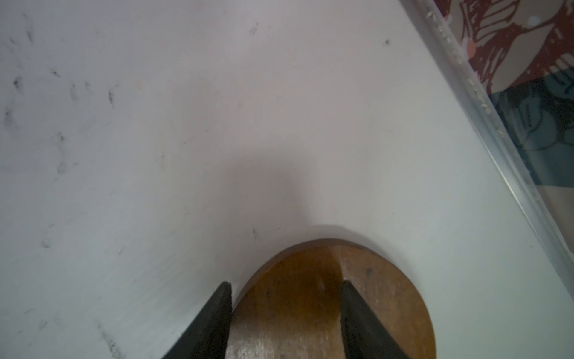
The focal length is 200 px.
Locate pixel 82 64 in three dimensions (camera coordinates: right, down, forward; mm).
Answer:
(-95, -49, 94)

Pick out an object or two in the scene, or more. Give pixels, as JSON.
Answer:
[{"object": "rail", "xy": [490, 124]}]

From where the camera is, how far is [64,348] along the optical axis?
9.4 cm

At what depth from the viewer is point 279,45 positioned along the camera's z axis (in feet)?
0.338

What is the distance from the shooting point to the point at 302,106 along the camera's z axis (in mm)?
104

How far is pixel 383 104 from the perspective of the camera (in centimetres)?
10.9

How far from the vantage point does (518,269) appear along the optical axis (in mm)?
118

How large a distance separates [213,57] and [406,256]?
14.2 cm

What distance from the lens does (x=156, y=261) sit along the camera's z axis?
0.098 m

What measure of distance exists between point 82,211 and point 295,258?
0.103 m

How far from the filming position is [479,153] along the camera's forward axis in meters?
0.115

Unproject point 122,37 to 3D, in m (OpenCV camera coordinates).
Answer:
(-0.078, -0.062, 0.096)

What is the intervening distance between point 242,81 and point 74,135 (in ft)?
0.269

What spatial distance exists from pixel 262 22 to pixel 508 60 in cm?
17.3

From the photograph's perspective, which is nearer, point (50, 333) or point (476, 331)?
point (50, 333)

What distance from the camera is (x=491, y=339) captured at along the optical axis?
117mm
